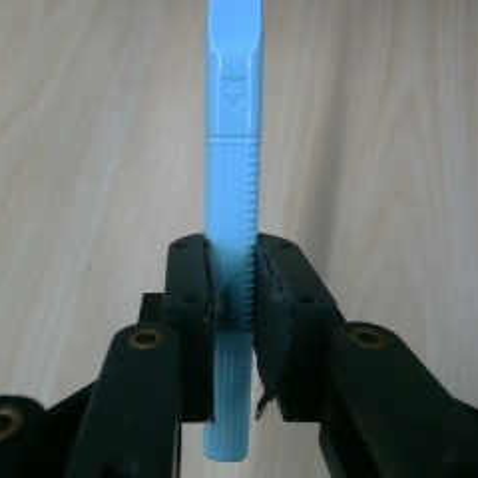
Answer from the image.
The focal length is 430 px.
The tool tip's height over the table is 6.6cm.
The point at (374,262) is 0.0cm above the table.
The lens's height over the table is 17.7cm.
